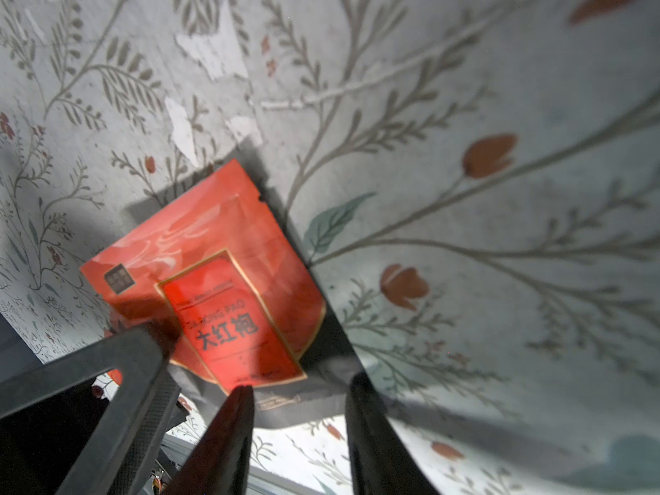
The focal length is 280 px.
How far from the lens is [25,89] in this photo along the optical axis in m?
0.103

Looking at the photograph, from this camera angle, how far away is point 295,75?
0.192 ft

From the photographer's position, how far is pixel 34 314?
30.3 centimetres

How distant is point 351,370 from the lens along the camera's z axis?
9.4cm

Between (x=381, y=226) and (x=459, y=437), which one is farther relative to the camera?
(x=459, y=437)

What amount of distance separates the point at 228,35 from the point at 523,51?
0.057 metres

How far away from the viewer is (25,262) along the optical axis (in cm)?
22.3

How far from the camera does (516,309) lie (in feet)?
0.207

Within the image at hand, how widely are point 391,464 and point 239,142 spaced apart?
3.18 inches

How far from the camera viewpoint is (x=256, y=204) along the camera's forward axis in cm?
7.4

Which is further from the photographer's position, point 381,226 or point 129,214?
point 129,214

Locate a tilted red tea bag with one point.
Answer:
(218,279)

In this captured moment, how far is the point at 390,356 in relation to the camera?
8.5 centimetres

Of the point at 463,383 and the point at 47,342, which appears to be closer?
the point at 463,383

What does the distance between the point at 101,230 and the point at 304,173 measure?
0.126 meters

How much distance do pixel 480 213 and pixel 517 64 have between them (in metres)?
0.023

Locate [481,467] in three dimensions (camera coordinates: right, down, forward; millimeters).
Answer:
(45, 62, 90)

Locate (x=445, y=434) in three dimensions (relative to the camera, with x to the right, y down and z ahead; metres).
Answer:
(0.035, 0.054, 0.090)
